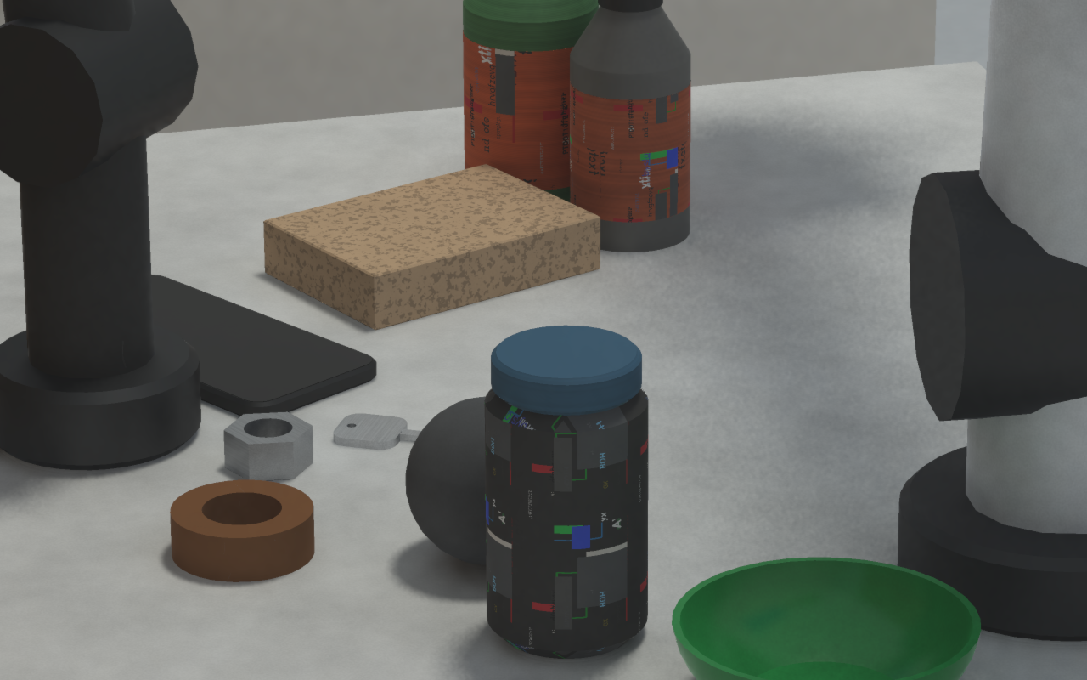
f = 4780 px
the depth at the key at (373, 432)? [feet]
Answer: Looks like 6.6 ft.
What's the 3D distance the key at (373, 432) to the jar at (566, 491)? [feet]
Answer: ~0.8 ft
how far away is the jar at (566, 491) from the camera in this shot
[feet]
Answer: 5.9 ft from the camera.
Estimate the true distance between the box at (431, 246) and the spot at (988, 491). [feet]
Answer: Looks like 1.3 ft.
What is the depth value of the box at (431, 246)? [feet]
Answer: It's about 7.1 ft away.
Find the distance between the spot at (958, 472) and the camera. [feet]
Answer: I'd say 6.2 ft.
